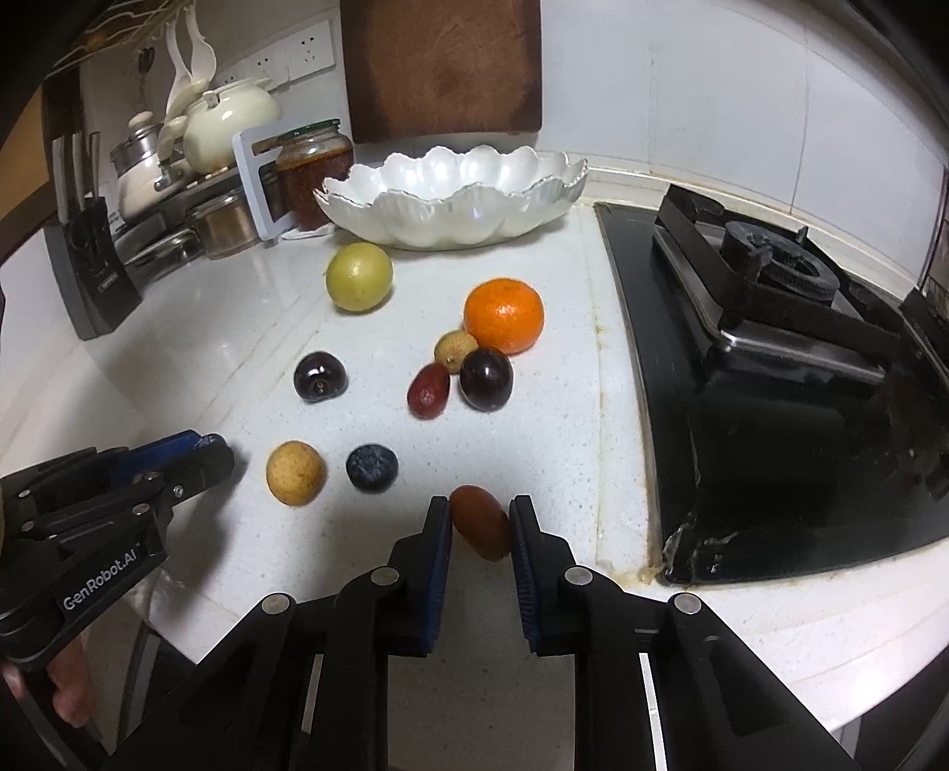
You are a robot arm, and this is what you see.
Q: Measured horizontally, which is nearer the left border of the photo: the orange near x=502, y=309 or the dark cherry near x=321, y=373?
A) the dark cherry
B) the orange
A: A)
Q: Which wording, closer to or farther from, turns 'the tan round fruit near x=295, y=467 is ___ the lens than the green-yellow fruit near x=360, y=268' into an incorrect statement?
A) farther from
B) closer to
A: A)
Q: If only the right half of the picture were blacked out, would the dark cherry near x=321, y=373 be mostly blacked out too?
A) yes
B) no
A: B)
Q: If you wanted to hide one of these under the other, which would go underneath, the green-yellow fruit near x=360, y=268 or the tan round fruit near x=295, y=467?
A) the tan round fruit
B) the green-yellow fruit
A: A)
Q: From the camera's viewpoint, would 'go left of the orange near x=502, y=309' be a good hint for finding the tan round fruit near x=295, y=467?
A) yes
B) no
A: A)
